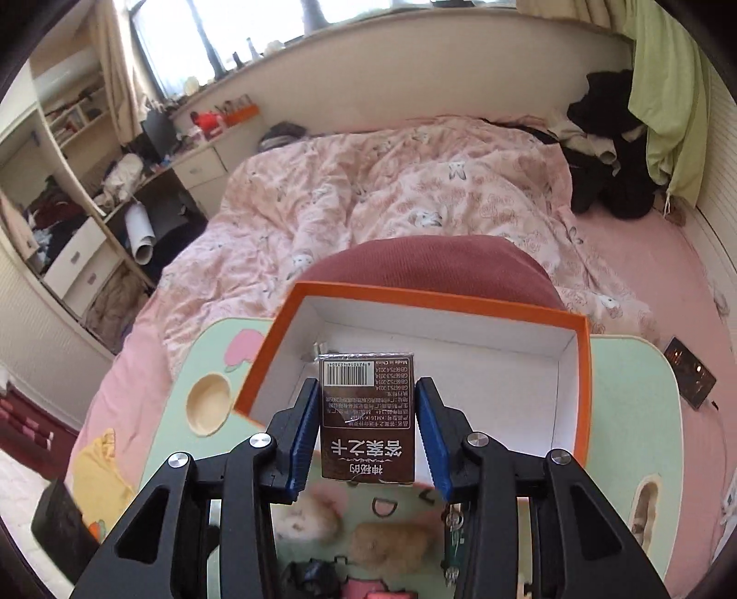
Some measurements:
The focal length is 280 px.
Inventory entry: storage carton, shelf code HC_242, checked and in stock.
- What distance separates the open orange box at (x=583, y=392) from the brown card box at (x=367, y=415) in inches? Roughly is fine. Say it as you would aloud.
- six inches
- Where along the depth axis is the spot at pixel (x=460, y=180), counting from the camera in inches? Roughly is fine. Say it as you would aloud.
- twenty-two inches
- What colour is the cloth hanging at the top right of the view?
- Light green
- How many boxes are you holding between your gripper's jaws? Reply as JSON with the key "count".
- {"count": 1}
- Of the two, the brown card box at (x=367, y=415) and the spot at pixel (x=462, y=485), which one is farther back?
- the brown card box at (x=367, y=415)
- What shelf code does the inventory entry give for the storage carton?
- The shelf code for the storage carton is HC_242.
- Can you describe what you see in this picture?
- My gripper is holding a small brown box with printed text over an open white box with an orange rim, on a pale green table set on a bed with pink bedding.
